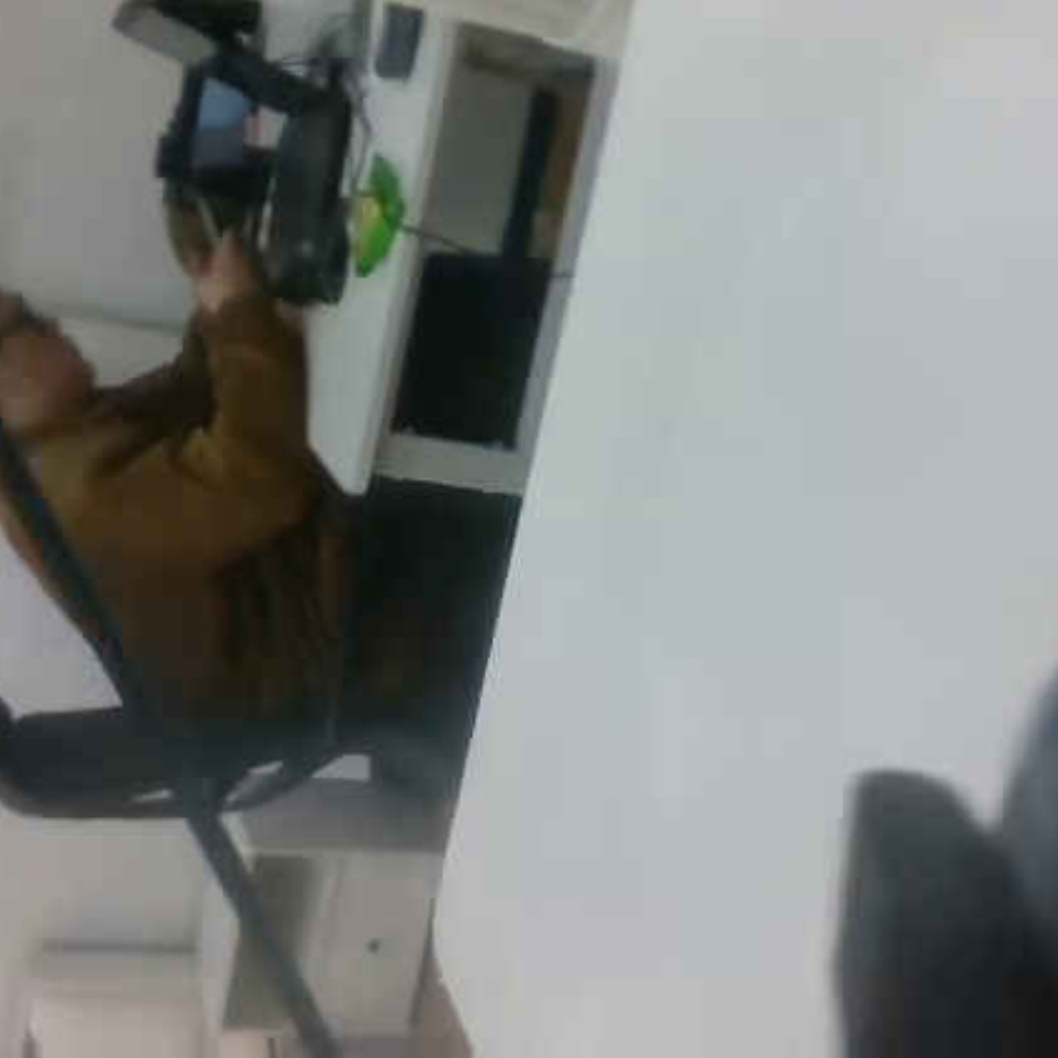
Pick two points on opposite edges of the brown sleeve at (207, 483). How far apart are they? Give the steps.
Actual size ≈ 32.0 cm
Edges: (152, 566), (302, 345)
Size in pixels = √((302 - 152)² + (566 - 345)²) = 267 px
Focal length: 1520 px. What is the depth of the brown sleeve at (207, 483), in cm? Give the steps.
Depth = focal length × actual size / size in pixels = 1520 × 32.0 / 267 = 182.2 cm
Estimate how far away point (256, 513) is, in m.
1.782
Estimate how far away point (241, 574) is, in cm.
188.0
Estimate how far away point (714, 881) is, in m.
0.505
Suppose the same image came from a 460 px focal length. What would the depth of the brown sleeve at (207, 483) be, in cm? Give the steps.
Depth = focal length × actual size / size in pixels = 460 × 32.0 / 267 = 55.1 cm
